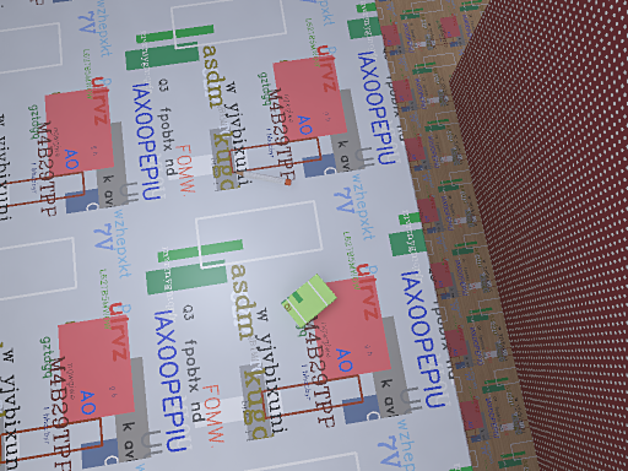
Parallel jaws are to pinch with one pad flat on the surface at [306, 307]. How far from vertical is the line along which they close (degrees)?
about 0°
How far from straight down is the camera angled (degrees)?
about 13°
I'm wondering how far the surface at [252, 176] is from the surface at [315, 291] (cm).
about 19.2 cm
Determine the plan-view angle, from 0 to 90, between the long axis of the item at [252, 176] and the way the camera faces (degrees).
about 81°
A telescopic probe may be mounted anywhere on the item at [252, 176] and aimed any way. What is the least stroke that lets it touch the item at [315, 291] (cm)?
about 13.6 cm
